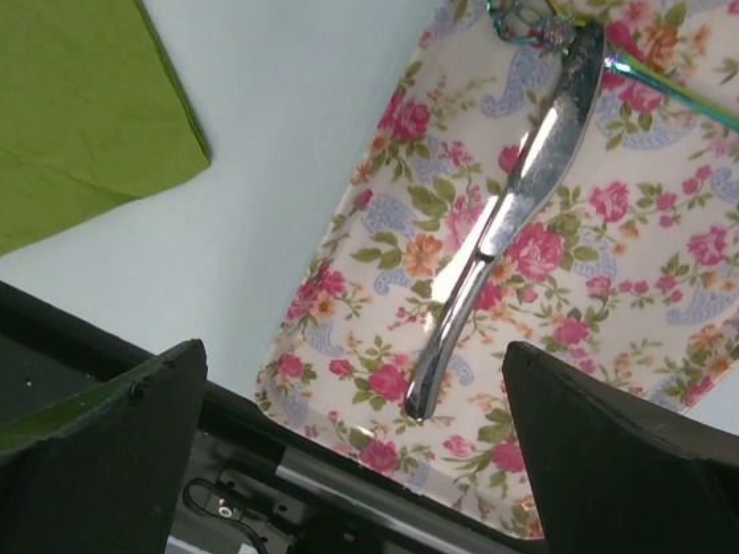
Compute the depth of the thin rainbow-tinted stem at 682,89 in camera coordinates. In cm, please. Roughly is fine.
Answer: Approximately 23 centimeters.
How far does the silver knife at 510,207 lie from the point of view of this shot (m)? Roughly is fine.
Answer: Approximately 0.25 meters.
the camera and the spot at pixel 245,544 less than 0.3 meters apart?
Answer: No.
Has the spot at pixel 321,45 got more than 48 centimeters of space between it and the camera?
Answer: No.
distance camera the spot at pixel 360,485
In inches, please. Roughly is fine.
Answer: Approximately 14 inches.
